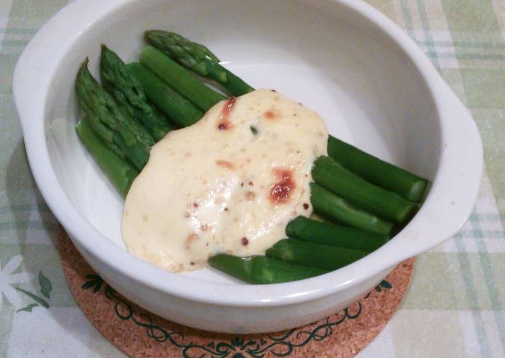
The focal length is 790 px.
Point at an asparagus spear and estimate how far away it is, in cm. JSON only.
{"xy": [335, 145], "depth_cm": 32.5}
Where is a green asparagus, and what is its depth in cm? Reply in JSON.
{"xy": [262, 268], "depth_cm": 29.0}
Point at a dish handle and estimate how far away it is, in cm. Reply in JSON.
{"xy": [448, 176], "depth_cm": 27.7}
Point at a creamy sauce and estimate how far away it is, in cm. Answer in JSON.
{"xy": [224, 182], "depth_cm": 30.8}
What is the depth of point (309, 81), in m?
0.370
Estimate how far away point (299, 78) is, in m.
0.370
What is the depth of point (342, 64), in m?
0.363
